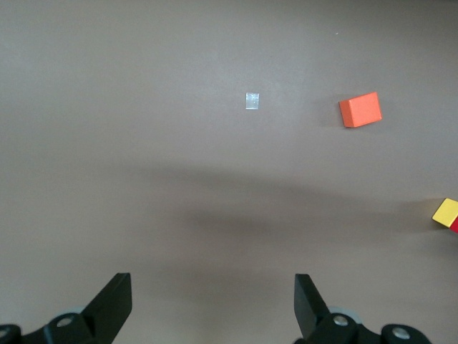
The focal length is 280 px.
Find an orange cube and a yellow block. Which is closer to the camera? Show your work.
Orange cube: at (360, 110), depth ~ 47.9 cm
Yellow block: at (446, 211), depth ~ 53.9 cm
Depths: 47.9 < 53.9
Closer: orange cube
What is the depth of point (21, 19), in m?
0.517
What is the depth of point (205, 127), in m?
0.542
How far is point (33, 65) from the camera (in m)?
0.532
